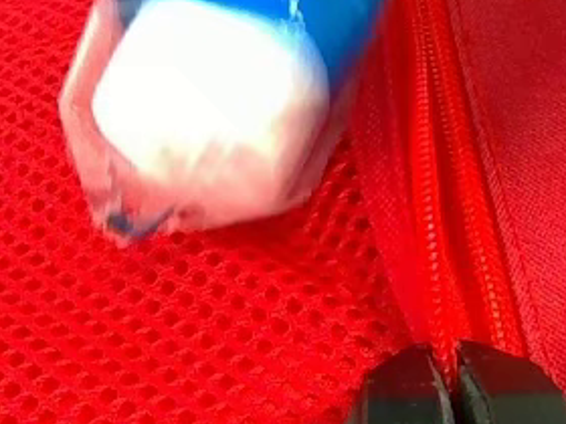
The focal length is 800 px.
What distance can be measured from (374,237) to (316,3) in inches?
1.25

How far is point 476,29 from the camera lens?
129mm

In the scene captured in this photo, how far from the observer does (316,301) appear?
4.22 inches

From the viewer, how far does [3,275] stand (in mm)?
124

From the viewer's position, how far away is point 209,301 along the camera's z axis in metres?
0.111

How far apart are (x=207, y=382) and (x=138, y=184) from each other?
0.091ft

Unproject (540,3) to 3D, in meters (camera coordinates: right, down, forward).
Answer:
(0.043, -0.035, 0.132)

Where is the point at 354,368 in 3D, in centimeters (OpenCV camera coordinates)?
(0.9, 2.0, 10.0)

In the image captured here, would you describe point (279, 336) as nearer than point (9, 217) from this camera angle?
Yes

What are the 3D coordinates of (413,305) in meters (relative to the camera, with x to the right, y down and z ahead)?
(0.017, 0.012, 0.103)

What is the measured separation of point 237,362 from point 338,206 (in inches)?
1.04

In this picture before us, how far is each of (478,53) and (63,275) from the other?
72mm

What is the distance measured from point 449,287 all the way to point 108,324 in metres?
0.048

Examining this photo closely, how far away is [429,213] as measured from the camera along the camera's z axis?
108mm

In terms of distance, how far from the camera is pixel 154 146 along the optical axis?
10.7 centimetres

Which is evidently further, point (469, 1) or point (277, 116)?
point (469, 1)

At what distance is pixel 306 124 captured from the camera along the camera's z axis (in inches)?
4.20

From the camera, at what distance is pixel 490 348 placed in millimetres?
88

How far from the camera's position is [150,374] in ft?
0.347
